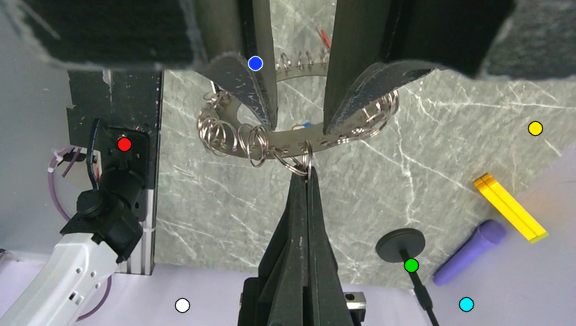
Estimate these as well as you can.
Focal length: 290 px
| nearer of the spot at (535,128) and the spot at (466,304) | the spot at (535,128) |
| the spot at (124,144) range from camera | 0.45 m |
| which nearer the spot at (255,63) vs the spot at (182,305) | the spot at (255,63) |
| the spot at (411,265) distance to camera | 0.62 m |
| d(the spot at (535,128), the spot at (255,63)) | 0.61 m |
